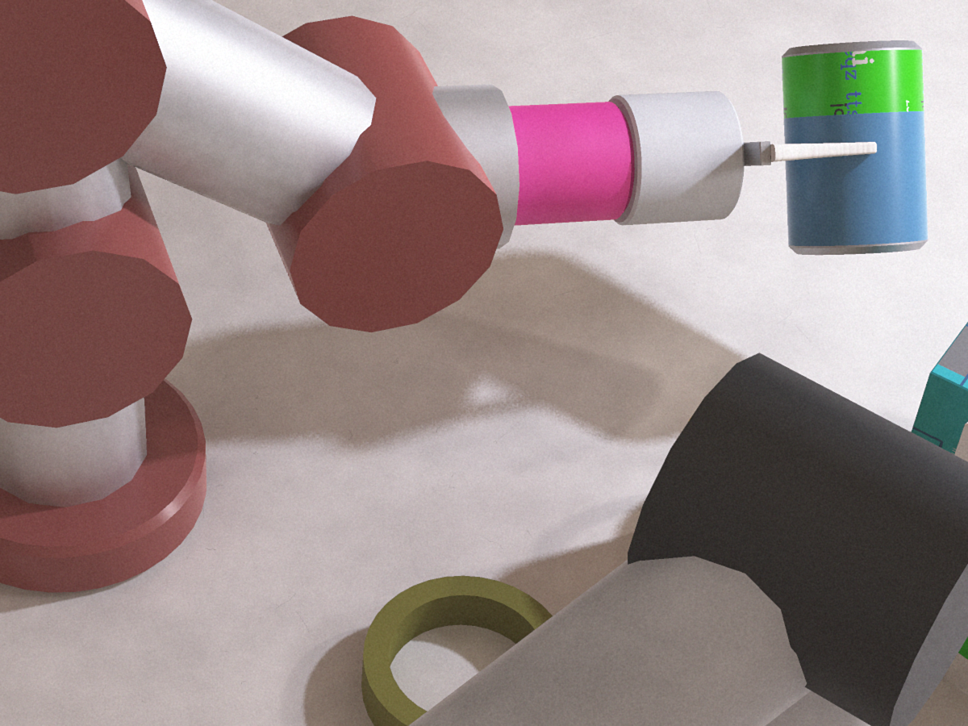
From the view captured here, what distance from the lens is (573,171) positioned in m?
1.067

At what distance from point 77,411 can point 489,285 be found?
1.082 ft

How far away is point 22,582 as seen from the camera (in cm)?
106.0

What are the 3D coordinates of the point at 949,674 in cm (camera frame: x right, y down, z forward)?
(23.4, 15.6, 106.7)

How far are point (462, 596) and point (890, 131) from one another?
1.076 ft

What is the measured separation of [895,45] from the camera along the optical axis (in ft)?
3.623

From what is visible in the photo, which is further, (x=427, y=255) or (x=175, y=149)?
(x=427, y=255)

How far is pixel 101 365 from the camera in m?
0.977

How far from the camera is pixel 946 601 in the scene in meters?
0.550

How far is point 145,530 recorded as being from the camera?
41.70 inches

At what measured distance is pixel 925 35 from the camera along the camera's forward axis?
1463 millimetres

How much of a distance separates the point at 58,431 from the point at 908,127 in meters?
0.462

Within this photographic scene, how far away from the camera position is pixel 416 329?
1.221m

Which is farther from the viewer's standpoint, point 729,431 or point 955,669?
point 955,669

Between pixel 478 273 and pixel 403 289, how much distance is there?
0.129 ft

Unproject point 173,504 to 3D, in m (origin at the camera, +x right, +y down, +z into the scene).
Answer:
(-0.156, 0.071, 1.071)

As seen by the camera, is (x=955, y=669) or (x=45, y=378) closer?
(x=45, y=378)

